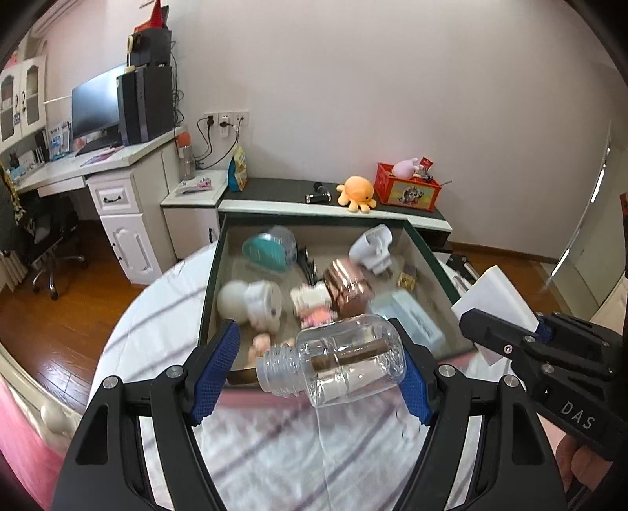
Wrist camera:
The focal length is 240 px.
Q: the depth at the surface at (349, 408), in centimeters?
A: 19.7 centimeters.
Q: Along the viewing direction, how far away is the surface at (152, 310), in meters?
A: 0.251 meters.
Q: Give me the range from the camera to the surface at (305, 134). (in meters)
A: 1.156 meters.
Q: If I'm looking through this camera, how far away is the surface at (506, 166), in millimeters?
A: 1186 millimeters.
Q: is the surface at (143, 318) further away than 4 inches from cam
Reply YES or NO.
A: YES.
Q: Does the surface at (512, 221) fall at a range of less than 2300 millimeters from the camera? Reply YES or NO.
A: YES.
